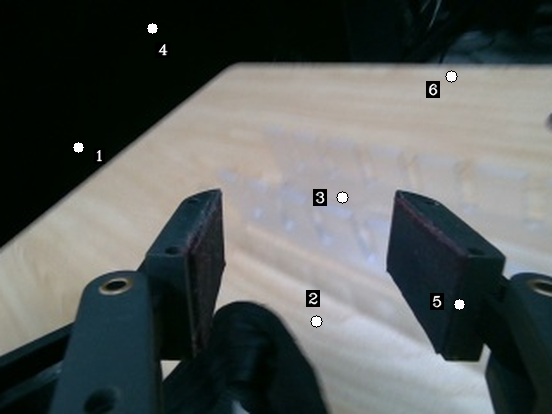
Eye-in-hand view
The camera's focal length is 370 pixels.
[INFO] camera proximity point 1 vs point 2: point 2
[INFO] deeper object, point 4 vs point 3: point 4
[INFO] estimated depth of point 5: 7.4 cm
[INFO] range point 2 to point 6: 33.3 cm
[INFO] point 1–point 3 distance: 71.0 cm
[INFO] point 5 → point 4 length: 100.6 cm
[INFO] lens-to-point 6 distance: 42.9 cm
